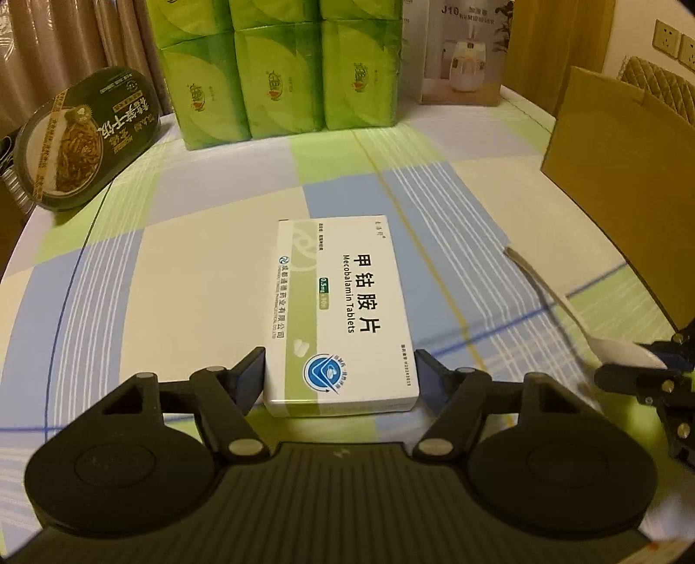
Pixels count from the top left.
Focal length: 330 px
Which side of centre, left or right, is the only one the part of the cardboard box near (455, 46) is present in?
A. left
B. right
B

Cropping away the half of the image with the part of the cardboard box near (455, 46), which half would be kept, right or left?
A. right
B. left
B

